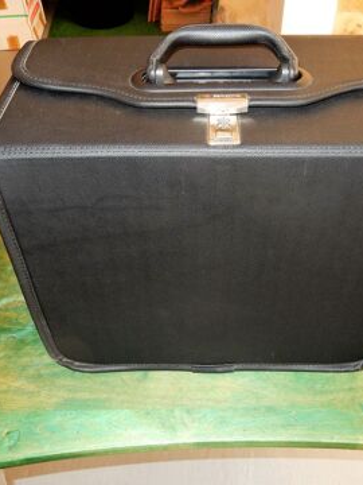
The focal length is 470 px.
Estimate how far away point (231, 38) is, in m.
0.476
